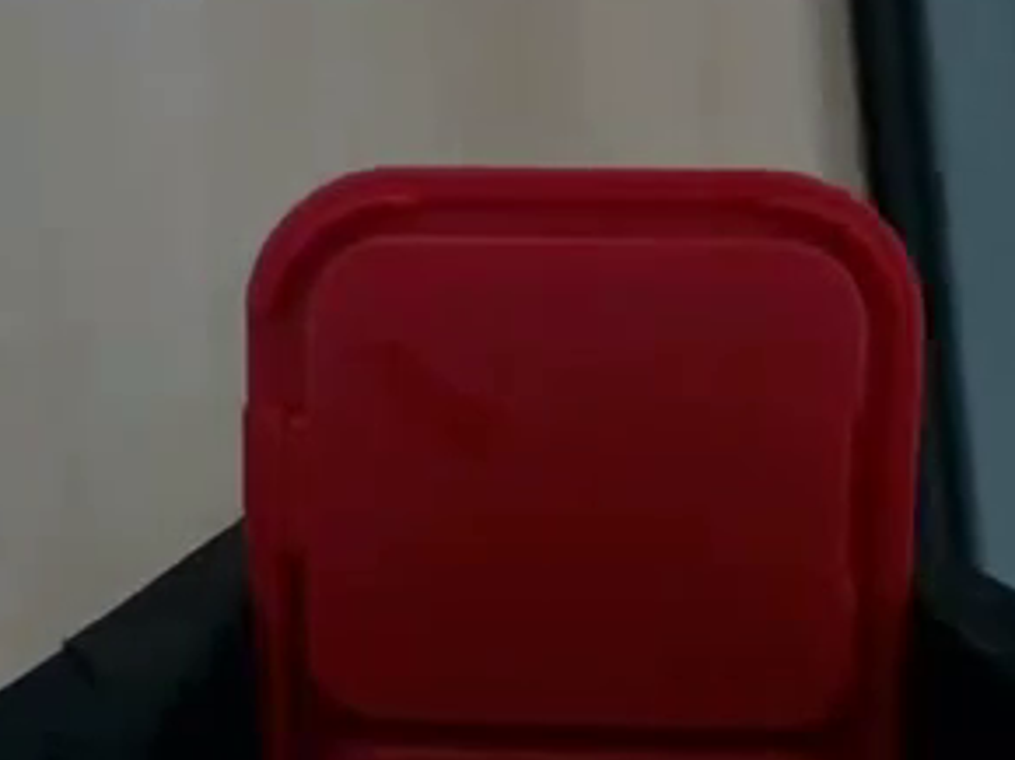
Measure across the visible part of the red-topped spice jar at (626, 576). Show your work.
Actual size: about 4.6 cm
Edge pixels: (250, 576), (908, 576)
Apparent size = 908 - 250 = 658 px
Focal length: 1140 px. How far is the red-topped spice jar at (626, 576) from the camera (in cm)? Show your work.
Depth = focal length * actual size / apparent size = 1140 * 4.6 / 658 = 8.0 cm
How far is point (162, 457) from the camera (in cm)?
36.7
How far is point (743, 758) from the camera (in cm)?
7.9
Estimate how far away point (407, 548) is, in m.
0.079
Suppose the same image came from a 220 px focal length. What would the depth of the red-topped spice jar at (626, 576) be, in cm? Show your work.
Depth = focal length * actual size / apparent size = 220 * 4.6 / 658 = 1.5 cm
